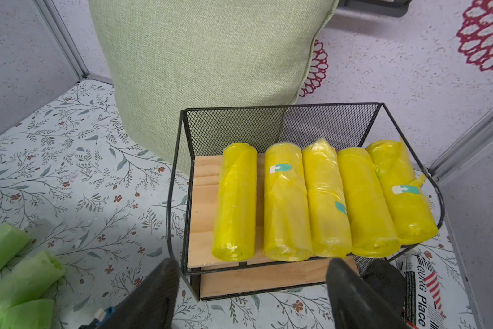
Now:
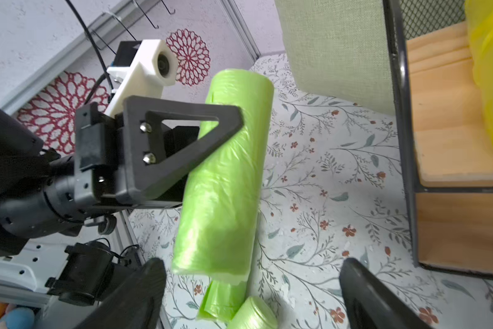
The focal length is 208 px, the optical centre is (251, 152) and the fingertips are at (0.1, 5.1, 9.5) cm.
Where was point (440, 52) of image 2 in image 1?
[214, 174]
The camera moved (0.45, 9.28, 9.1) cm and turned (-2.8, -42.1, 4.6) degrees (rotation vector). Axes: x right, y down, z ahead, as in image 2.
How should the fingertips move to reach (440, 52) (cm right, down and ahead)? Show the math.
In image 1: (214, 174)
Lens distortion: small, but non-square pixels can throw off triangulation
Estimated depth ≈ 18.5 cm
Right of the camera ≈ 16.8 cm
Down from the camera ≈ -8.3 cm
From the fingertips = (right, down, depth) - fingertips = (16.8, -8.3, 18.5) - (0.1, 5.1, 9.5) = (16.7, -13.4, 9.0) cm
Between the fingers? no
